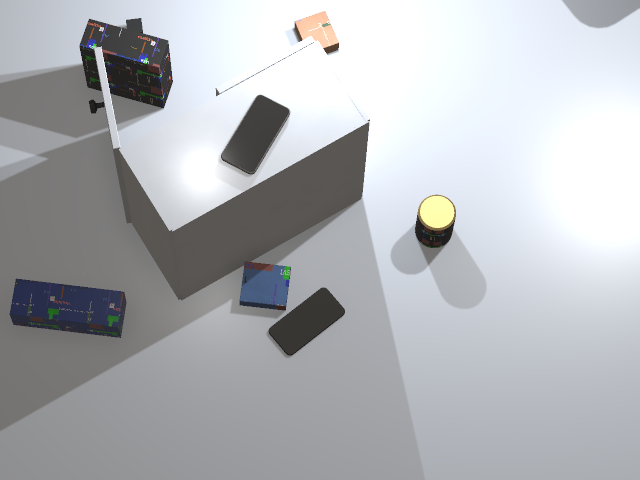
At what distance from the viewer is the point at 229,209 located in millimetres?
4090

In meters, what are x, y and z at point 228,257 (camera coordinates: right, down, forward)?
(-0.175, 0.034, 4.326)

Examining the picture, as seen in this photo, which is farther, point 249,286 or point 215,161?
point 249,286

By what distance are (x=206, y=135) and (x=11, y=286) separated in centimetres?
57.7

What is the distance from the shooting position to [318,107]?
4.108 metres

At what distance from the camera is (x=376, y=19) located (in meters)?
4.605

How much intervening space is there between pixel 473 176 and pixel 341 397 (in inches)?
20.78

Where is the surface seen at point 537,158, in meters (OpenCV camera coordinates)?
(0.434, -0.163, 4.509)

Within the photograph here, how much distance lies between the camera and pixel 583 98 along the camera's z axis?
14.942 feet

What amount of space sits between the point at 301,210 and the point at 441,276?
1.039 ft

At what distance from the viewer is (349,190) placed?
438.4 cm

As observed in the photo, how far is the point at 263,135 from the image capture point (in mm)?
4079

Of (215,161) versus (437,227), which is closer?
(215,161)

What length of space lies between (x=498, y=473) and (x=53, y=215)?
1008 mm

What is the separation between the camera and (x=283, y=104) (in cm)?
410.9

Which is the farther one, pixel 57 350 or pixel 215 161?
pixel 57 350

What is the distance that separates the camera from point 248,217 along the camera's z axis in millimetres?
4188
